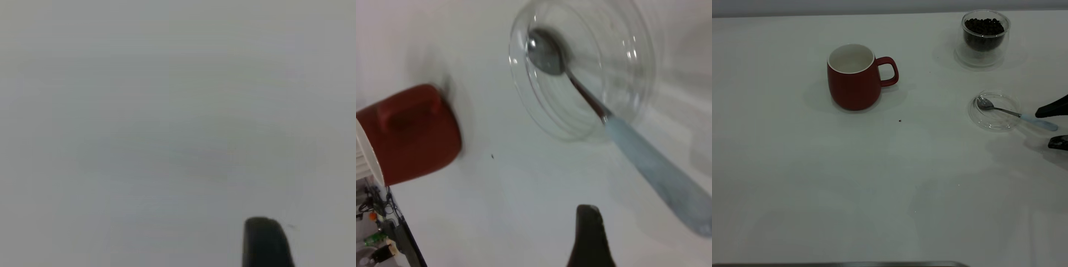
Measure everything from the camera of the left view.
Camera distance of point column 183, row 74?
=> Somewhere near 539 mm.
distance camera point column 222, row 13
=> Close to 569 mm.
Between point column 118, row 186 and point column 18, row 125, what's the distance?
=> I'd say 113 mm.
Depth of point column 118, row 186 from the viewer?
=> Point column 118, row 186 sits about 493 mm away.
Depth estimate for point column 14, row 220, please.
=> About 483 mm.
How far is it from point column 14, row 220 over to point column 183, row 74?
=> Roughly 205 mm.
